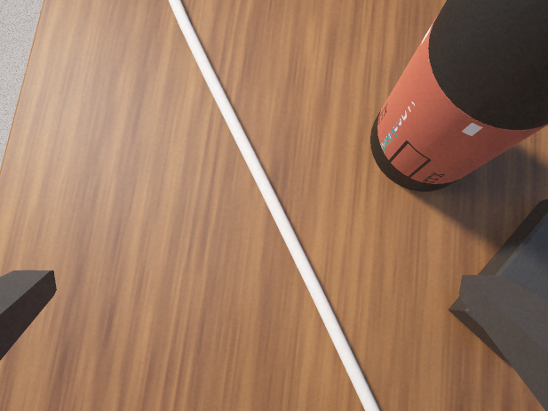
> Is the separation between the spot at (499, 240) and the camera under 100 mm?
no
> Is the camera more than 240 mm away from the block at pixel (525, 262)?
no
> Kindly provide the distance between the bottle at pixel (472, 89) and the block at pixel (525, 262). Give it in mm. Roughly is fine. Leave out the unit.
97
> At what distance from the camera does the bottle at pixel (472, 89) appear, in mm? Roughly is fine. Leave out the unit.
121
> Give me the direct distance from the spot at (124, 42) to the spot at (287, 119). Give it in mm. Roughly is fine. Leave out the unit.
92
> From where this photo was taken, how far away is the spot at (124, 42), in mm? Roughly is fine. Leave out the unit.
222
